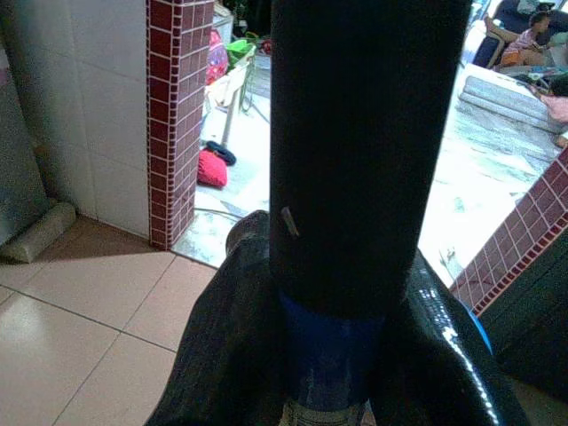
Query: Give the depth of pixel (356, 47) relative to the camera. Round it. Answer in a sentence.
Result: In this image, the depth of pixel (356, 47) is roughly 5 centimeters.
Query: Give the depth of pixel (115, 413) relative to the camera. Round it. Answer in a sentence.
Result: In this image, the depth of pixel (115, 413) is roughly 75 centimeters.
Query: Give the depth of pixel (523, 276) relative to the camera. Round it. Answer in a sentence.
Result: In this image, the depth of pixel (523, 276) is roughly 84 centimeters.
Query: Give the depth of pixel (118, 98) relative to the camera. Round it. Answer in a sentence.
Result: In this image, the depth of pixel (118, 98) is roughly 85 centimeters.
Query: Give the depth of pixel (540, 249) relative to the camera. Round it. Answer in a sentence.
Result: In this image, the depth of pixel (540, 249) is roughly 80 centimeters.
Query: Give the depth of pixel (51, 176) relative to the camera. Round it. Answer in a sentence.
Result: In this image, the depth of pixel (51, 176) is roughly 107 centimeters.
